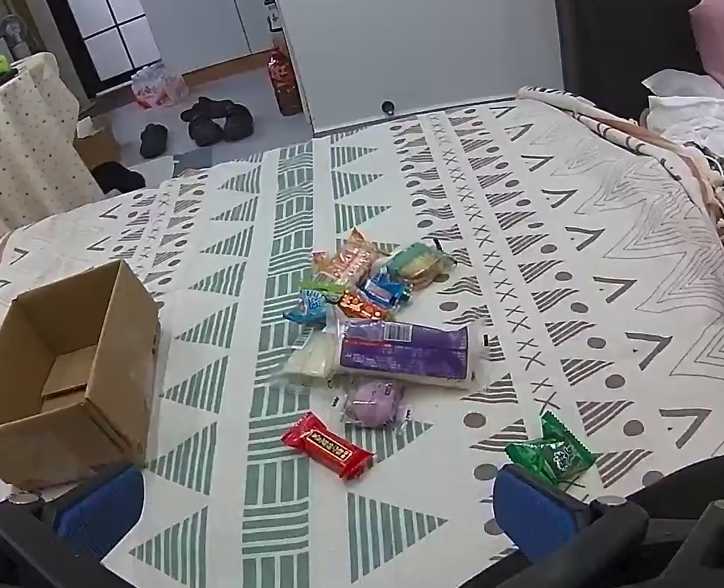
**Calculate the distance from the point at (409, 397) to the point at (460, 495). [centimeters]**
9.8 cm

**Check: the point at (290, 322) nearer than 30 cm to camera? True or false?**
False

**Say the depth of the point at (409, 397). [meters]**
0.437 m

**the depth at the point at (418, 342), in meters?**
0.426 m

